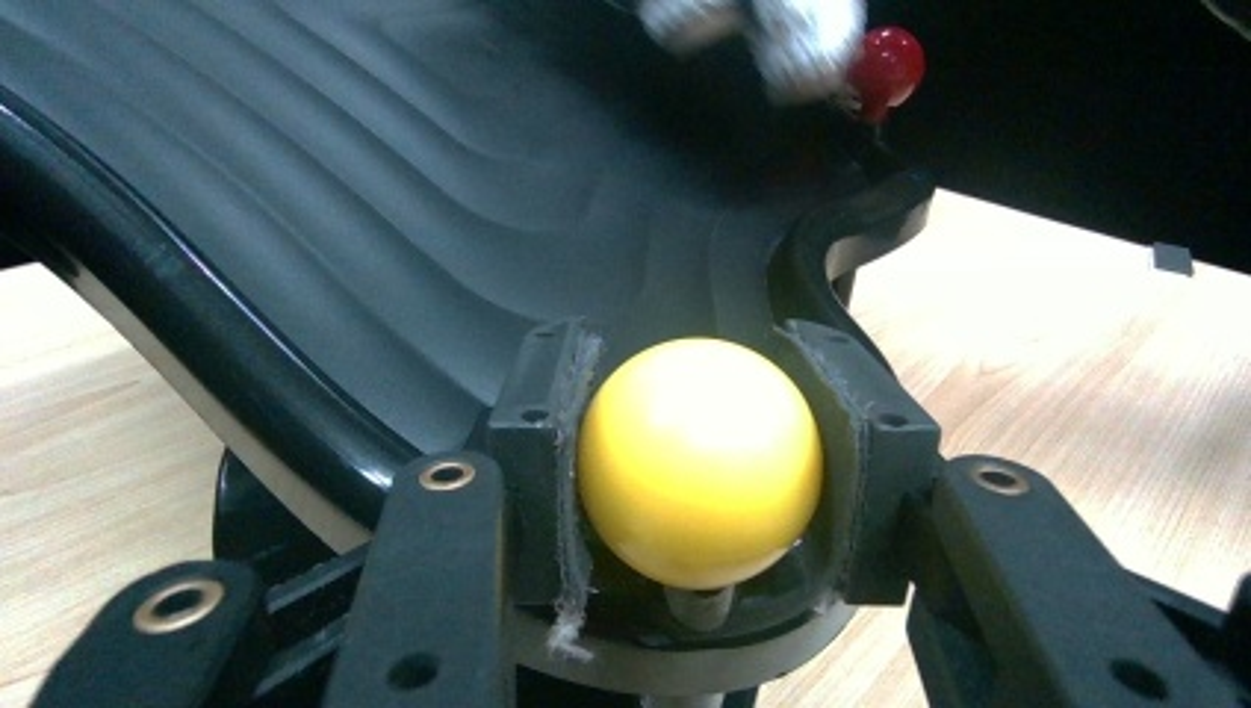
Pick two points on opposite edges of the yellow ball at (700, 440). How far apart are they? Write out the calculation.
True span ≈ 3.3 cm
Opposite edges: (700, 340), (700, 588)
Span in pixels = 588 - 340 = 248 px
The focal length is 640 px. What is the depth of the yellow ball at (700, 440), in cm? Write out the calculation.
Distance from the camera = focal length · true span / span in pixels = 640 · 3.3 / 248 = 8.5 cm
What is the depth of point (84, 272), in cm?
11.5
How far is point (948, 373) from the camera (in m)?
0.329
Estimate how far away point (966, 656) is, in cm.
6.4
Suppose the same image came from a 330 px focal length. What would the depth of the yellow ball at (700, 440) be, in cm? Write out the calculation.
Distance from the camera = focal length · true span / span in pixels = 330 · 3.3 / 248 = 4.4 cm
